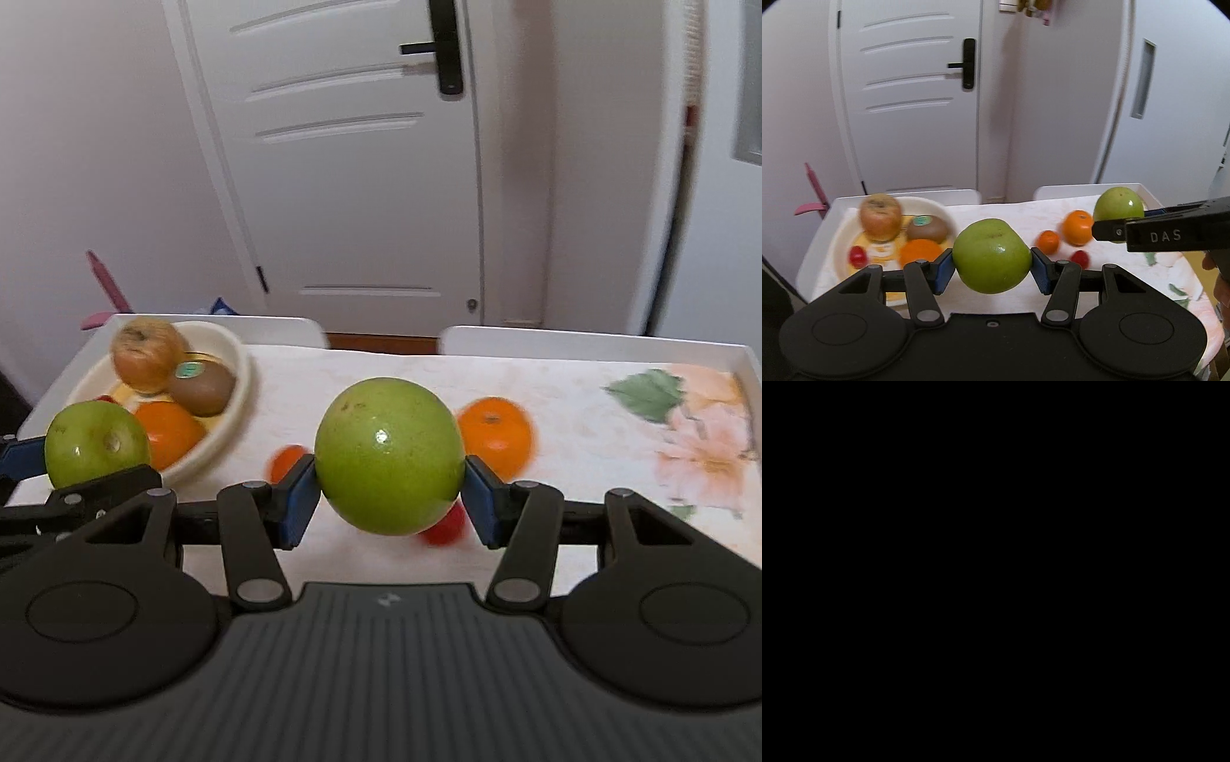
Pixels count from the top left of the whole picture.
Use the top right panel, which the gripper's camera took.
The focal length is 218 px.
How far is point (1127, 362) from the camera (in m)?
0.036
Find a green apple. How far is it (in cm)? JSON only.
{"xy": [992, 256], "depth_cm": 11.8}
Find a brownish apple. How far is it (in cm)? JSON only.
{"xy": [880, 216], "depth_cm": 27.1}
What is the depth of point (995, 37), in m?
0.868
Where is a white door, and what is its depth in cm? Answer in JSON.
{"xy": [908, 87], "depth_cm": 96.4}
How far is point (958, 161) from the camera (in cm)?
128.6
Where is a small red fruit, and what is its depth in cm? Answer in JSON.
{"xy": [858, 256], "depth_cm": 25.1}
